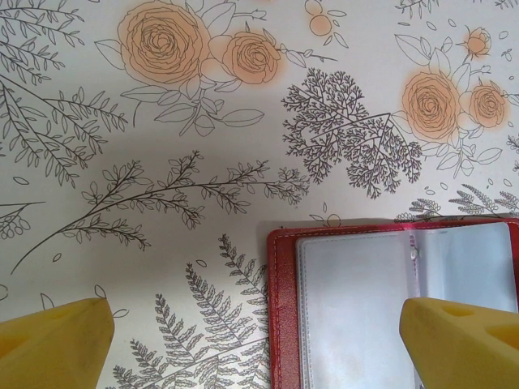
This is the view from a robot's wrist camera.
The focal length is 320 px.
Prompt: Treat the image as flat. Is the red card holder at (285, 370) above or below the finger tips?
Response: The red card holder at (285, 370) appears below the finger tips in the image.

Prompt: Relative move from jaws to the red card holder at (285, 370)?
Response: About 0.9 cm right, 6.4 cm down and 2.5 cm forward.

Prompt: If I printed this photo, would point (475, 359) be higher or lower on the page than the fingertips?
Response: Point (475, 359) is lower in the photo.

